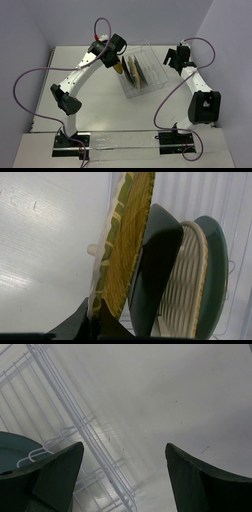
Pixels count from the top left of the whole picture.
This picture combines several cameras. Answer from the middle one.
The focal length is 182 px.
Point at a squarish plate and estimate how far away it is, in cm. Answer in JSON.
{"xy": [182, 287], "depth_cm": 22.8}
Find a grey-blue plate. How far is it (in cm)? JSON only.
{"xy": [217, 268], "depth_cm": 21.4}
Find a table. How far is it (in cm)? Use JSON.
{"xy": [15, 245], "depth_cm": 36.0}
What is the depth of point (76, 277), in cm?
39.3
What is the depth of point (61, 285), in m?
0.391
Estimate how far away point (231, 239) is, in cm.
43.7
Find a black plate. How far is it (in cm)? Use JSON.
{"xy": [154, 273], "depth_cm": 21.8}
